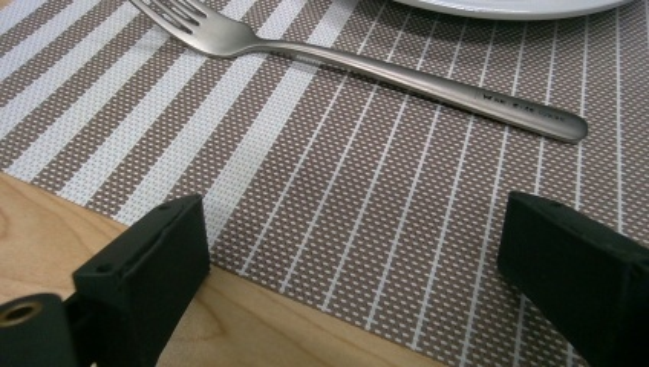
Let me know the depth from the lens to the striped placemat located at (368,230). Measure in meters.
0.103 m
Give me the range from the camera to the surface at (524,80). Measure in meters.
0.135 m
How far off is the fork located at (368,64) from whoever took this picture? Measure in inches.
5.1 in
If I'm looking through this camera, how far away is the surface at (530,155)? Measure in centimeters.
11.7 cm
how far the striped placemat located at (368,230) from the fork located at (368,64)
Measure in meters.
0.067 m
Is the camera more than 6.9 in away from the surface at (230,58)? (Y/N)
N
